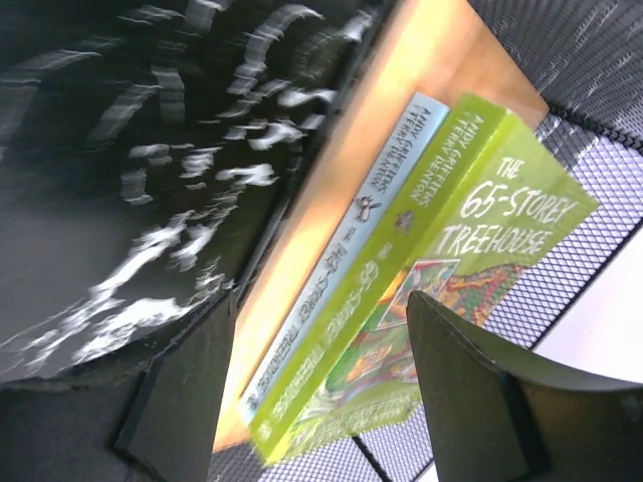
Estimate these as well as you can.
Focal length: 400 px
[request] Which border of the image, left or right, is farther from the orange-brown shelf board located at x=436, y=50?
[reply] left
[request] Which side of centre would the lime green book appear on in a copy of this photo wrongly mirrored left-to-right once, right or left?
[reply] left
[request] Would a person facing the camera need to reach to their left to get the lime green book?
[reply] yes
